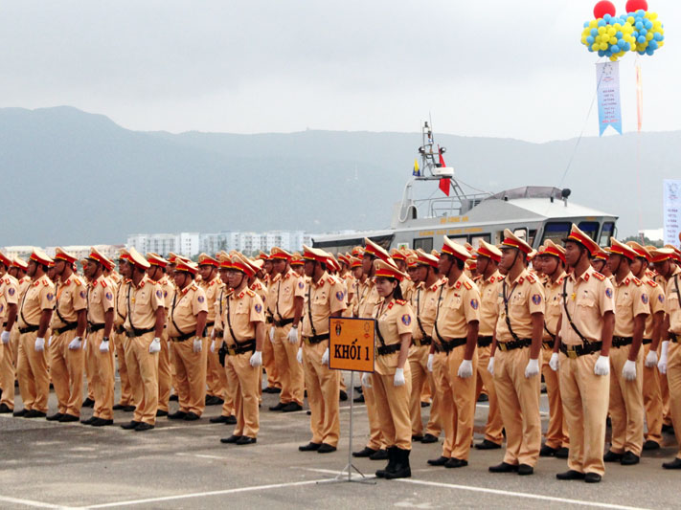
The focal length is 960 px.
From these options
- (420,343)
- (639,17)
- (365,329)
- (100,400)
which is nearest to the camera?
(365,329)

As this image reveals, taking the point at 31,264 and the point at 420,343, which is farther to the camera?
the point at 31,264

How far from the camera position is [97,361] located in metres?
12.2

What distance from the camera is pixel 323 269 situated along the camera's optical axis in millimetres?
10892

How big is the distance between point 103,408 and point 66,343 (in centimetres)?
104

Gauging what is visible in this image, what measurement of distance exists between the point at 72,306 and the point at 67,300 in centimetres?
10

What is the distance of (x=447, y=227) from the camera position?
2199 cm

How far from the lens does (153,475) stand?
8619mm

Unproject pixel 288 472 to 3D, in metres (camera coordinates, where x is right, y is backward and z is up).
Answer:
(-0.47, -8.73, -1.97)

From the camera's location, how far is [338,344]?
8711 mm

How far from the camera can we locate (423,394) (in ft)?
44.2

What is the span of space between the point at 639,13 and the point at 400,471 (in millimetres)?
13341

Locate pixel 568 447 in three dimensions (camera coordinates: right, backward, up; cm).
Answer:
(232, -976, -196)

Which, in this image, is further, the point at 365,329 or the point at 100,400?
the point at 100,400

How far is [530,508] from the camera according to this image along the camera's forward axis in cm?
707

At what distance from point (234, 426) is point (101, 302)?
233cm

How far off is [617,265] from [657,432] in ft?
6.50

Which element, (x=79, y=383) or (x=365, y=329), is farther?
(x=79, y=383)

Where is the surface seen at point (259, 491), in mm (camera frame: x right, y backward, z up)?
(-663, -7836, -1928)

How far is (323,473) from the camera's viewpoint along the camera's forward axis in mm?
8665

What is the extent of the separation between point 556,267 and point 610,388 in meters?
1.48

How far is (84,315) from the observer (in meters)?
12.2

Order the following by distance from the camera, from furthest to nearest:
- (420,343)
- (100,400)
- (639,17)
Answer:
(639,17)
(100,400)
(420,343)
